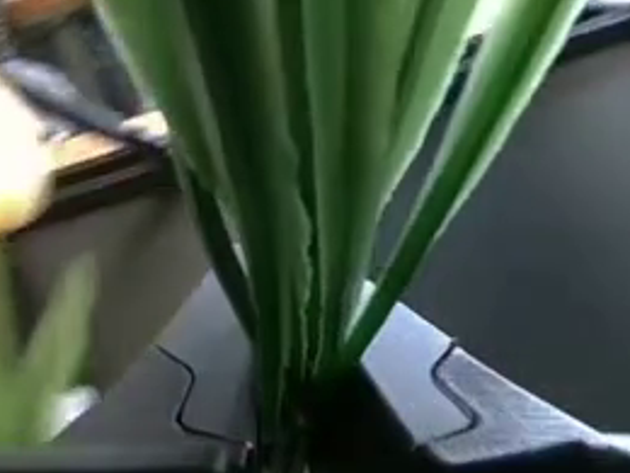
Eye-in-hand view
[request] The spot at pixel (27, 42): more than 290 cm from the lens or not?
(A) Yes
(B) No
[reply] (B)
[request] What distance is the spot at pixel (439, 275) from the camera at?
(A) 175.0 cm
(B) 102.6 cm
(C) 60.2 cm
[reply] (C)
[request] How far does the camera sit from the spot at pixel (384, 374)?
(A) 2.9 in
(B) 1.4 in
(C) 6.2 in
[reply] (A)
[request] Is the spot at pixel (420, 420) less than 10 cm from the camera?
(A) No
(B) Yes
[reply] (B)
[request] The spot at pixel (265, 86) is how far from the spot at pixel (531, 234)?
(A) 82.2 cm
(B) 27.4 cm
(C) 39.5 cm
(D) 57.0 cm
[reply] (D)
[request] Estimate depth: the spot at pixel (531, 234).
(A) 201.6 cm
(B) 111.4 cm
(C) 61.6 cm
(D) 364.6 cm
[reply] (C)
